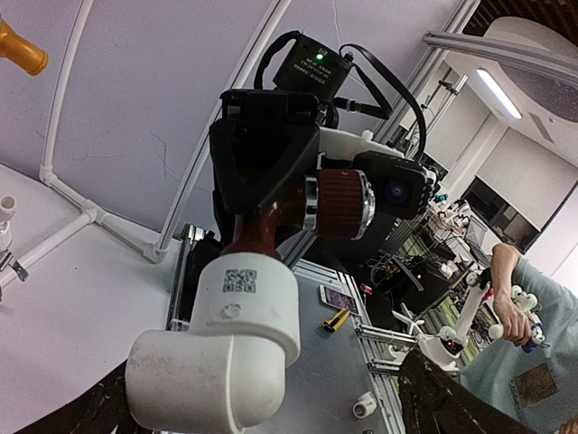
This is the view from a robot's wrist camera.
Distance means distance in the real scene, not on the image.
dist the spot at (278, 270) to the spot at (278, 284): 0.006 metres
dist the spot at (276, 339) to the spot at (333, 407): 0.620 metres
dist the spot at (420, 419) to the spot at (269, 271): 0.071 metres
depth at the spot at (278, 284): 0.098 metres
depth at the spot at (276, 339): 0.084 metres
